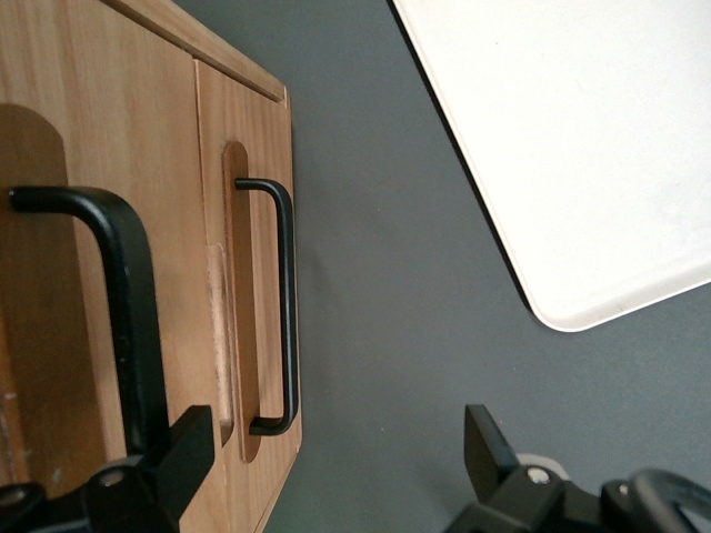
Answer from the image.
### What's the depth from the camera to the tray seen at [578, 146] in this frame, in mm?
about 349 millimeters

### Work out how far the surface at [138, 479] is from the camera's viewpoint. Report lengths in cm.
about 10.1 centimeters

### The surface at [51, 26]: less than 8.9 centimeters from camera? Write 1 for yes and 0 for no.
0

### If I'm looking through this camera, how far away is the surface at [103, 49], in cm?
about 15.1 centimeters

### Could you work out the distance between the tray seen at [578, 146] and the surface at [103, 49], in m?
about 0.335 meters

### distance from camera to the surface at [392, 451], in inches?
about 16.9 inches

